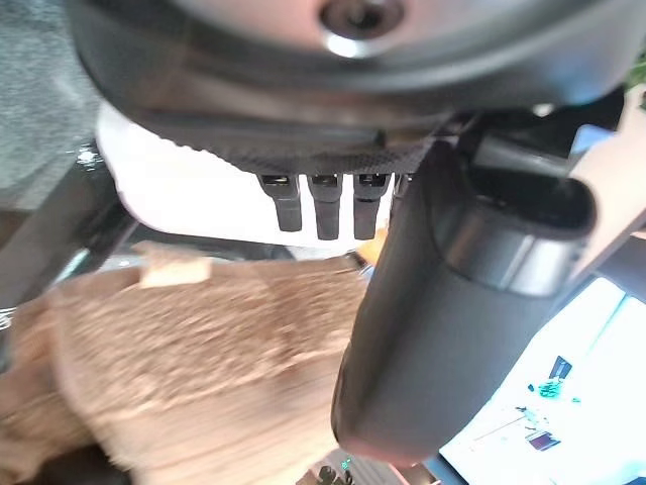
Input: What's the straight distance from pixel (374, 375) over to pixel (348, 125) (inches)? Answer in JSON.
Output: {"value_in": 2.3}
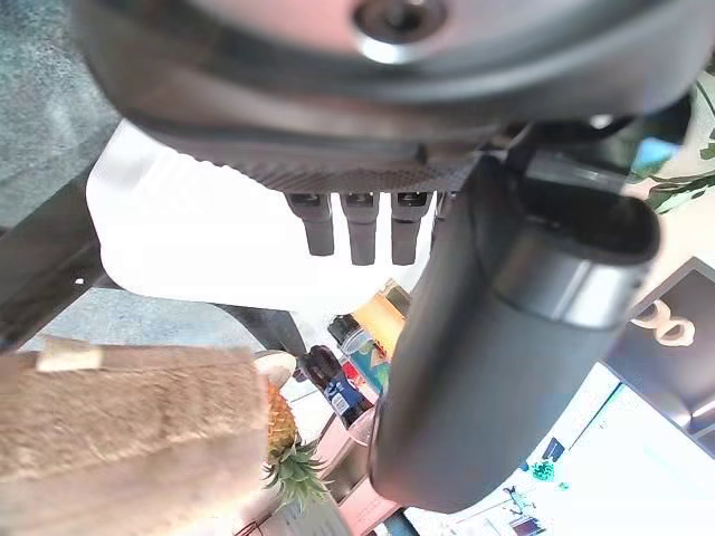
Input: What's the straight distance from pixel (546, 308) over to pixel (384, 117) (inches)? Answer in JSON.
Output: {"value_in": 1.5}
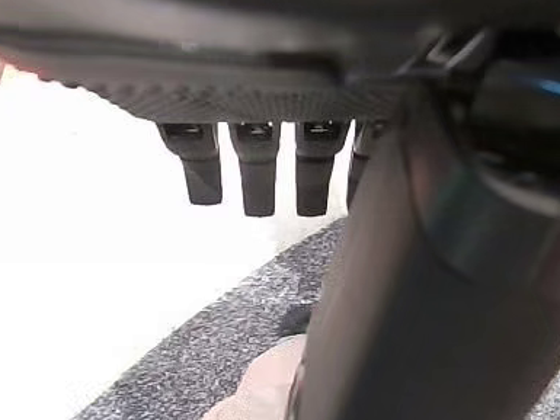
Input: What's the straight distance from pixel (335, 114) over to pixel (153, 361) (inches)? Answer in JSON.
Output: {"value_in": 18.6}
